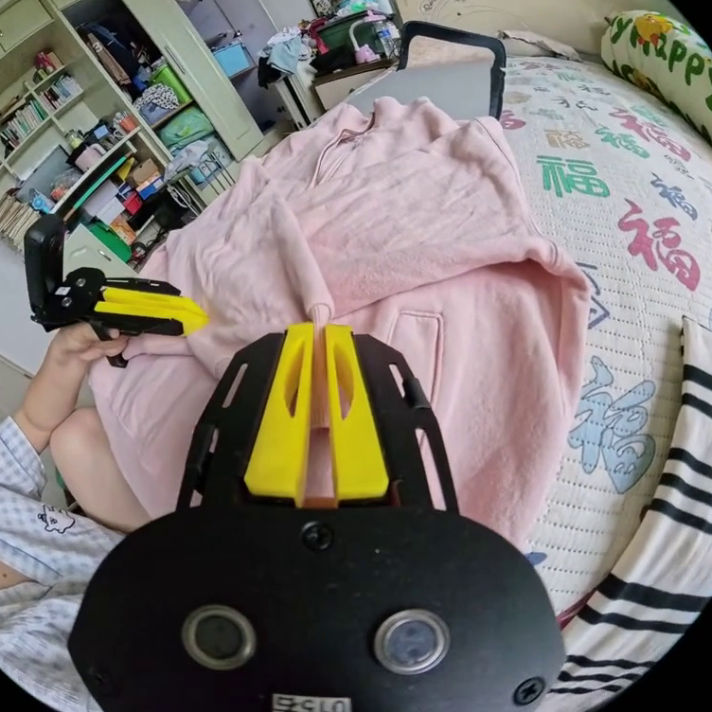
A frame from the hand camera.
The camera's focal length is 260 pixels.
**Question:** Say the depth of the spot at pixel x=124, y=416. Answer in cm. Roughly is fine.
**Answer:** 23

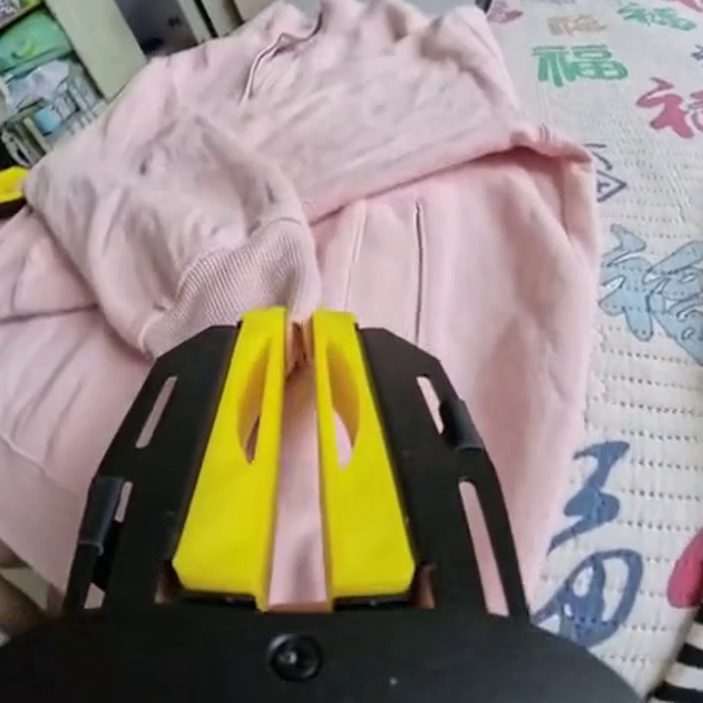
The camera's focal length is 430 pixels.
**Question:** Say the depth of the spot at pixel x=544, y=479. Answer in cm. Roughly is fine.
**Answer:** 16

